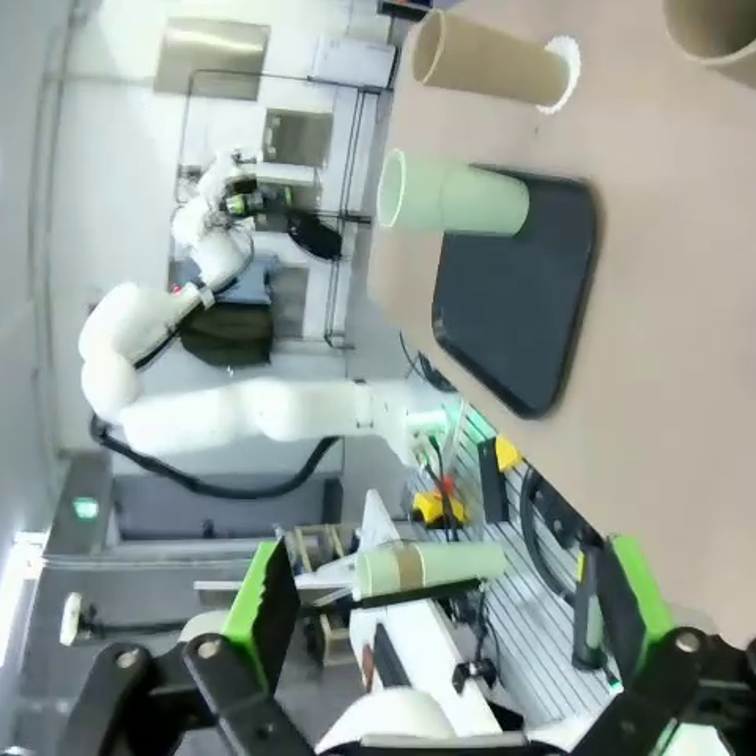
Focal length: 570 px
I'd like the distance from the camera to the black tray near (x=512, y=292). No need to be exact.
about 26 in
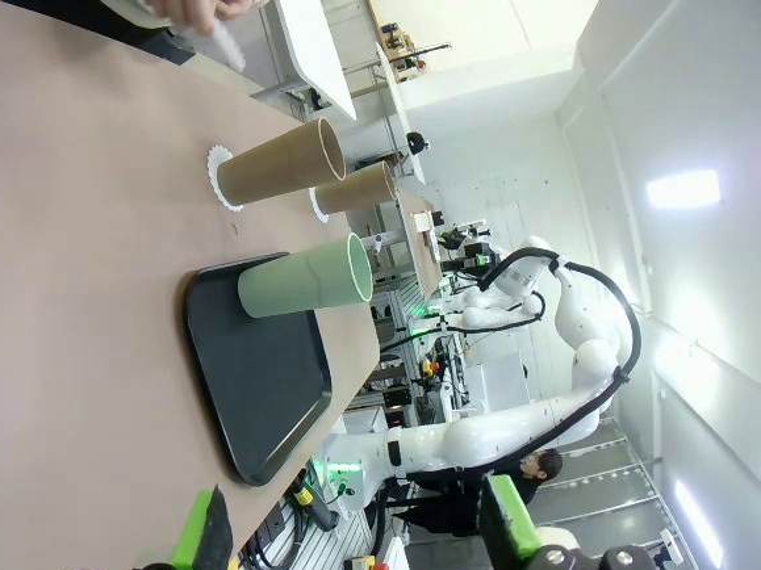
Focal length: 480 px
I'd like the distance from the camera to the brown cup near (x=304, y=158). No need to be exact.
about 22 in
